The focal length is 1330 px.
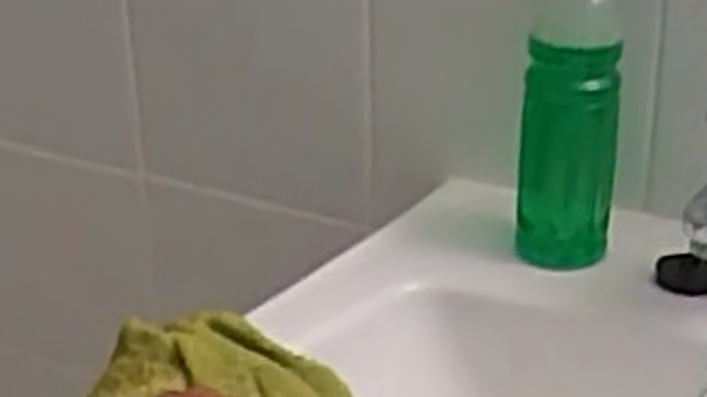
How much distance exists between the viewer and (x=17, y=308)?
1250 millimetres

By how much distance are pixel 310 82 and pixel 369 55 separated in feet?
0.289

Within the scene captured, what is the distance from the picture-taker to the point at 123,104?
4.033 feet

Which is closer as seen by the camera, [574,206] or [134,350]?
[134,350]

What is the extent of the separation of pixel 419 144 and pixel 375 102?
0.065m

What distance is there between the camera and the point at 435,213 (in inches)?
34.18

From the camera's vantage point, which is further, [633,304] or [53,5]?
[53,5]

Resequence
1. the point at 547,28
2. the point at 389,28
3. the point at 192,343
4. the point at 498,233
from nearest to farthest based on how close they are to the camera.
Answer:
the point at 192,343 → the point at 547,28 → the point at 498,233 → the point at 389,28

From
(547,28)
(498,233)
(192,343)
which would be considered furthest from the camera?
(498,233)

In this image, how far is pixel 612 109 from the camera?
0.756 m

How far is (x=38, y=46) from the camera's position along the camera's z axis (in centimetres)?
120.6

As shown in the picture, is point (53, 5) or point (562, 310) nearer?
point (562, 310)

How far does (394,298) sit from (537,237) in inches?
3.85

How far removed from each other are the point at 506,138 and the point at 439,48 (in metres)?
0.144

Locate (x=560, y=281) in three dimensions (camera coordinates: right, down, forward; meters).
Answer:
(0.124, 0.050, 0.790)

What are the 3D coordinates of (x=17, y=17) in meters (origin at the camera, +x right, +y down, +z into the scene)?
(-0.286, -0.154, 1.186)

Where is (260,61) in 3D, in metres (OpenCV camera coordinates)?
(-0.073, -0.110, 1.091)

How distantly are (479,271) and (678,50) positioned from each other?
17.8 cm

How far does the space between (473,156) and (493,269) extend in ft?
1.186

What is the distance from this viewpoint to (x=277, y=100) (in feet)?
3.746

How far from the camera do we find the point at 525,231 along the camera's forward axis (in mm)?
820

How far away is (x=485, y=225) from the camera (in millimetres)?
845

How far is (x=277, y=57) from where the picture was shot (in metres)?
1.082
